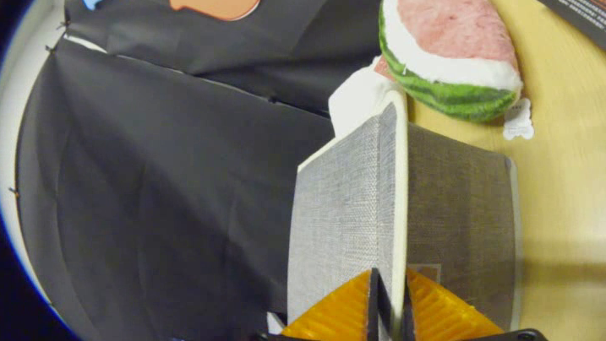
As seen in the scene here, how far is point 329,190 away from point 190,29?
80.0 cm

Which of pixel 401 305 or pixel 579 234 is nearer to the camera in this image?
pixel 401 305

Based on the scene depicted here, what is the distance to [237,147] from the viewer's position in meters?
0.967

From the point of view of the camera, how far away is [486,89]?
0.188 m

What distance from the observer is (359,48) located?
0.645 metres

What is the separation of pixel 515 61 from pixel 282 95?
849 mm

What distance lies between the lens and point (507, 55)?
176mm

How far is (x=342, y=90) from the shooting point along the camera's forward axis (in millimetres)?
429

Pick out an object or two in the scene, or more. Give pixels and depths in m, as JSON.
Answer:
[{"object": "white tag", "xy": [519, 121], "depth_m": 0.218}, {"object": "watermelon-slice plush", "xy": [450, 41], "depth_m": 0.203}, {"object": "light wooden table", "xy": [592, 138], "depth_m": 0.135}]

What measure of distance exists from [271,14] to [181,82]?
0.490 metres

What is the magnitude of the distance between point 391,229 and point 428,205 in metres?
0.049

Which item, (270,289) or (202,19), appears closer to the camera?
(202,19)

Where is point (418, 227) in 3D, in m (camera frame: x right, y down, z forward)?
(0.066, 0.040, 0.147)

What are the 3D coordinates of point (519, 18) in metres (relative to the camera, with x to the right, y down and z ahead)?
(0.266, -0.240, 0.219)

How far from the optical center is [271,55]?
2.475 feet

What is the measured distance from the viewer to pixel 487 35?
18.2cm

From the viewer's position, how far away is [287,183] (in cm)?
101.0
